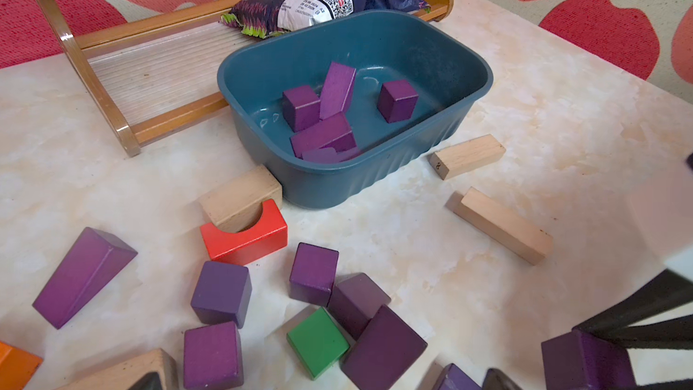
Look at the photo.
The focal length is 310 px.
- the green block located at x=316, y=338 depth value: 8 in.
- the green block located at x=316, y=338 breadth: 1 in.
